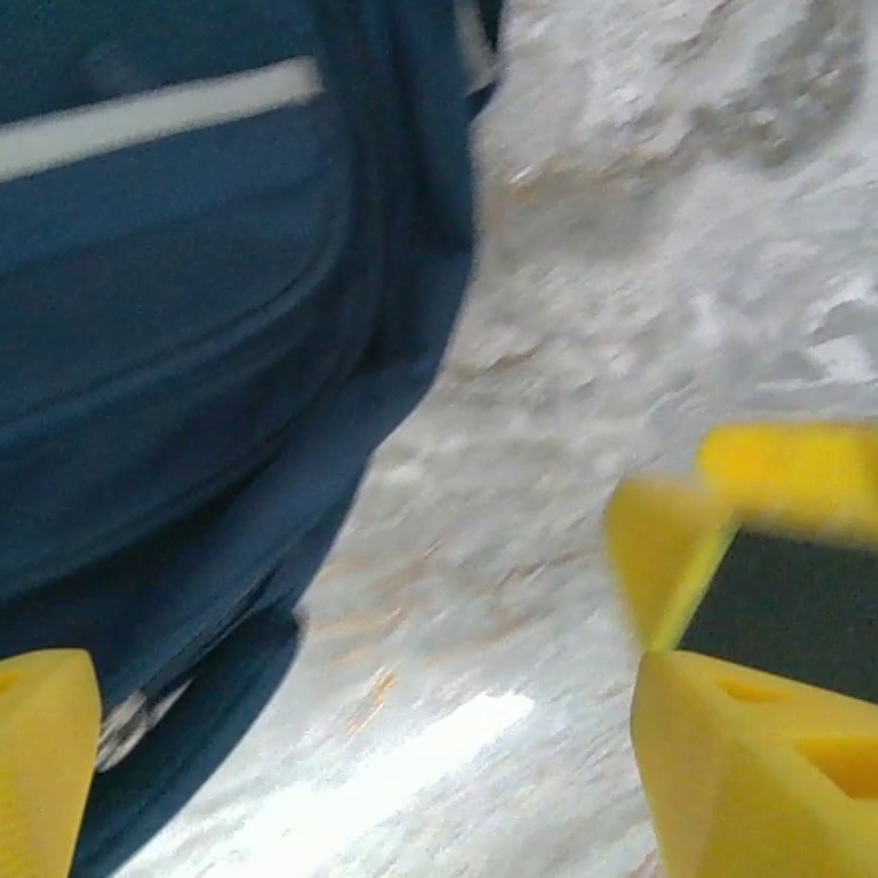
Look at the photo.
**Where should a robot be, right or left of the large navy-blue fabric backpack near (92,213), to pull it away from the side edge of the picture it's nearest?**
Right

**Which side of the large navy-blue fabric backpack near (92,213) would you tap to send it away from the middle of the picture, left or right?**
Right

